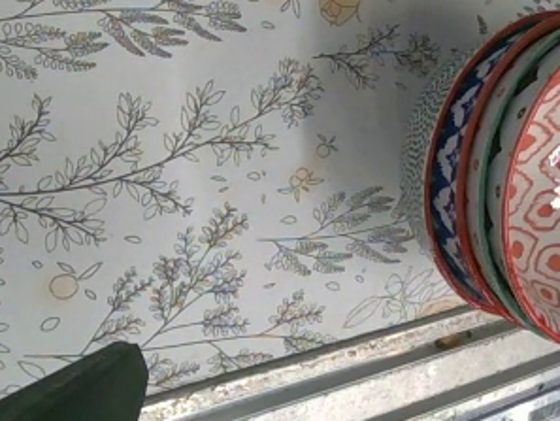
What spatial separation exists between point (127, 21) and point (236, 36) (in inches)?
1.52

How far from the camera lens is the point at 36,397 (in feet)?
0.355

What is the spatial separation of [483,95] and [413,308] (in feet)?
0.427

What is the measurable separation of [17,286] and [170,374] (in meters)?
0.066

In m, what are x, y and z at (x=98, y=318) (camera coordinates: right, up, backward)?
(-0.064, -0.038, -0.270)

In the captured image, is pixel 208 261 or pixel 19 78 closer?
pixel 19 78

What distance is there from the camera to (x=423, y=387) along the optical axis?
13.57 inches

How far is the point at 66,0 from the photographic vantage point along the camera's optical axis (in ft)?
0.800

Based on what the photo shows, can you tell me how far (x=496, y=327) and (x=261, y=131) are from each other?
16.6cm

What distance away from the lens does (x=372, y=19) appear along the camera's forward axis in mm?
291

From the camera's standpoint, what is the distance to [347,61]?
290 mm

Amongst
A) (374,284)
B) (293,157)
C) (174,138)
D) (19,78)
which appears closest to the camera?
(19,78)

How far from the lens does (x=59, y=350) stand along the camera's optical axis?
0.875 ft

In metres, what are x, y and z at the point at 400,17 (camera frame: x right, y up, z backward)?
(0.049, 0.078, -0.296)

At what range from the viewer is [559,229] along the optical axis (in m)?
0.278

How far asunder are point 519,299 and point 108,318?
14.5 centimetres

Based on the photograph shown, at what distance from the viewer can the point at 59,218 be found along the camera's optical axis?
25.7 cm

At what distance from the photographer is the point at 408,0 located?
0.296 meters

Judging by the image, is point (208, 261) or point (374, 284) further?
point (374, 284)

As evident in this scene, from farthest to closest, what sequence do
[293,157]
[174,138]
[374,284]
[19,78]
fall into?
[374,284]
[293,157]
[174,138]
[19,78]

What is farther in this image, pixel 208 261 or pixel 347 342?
pixel 347 342

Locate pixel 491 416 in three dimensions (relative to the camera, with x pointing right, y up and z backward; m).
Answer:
(0.110, -0.108, -0.370)
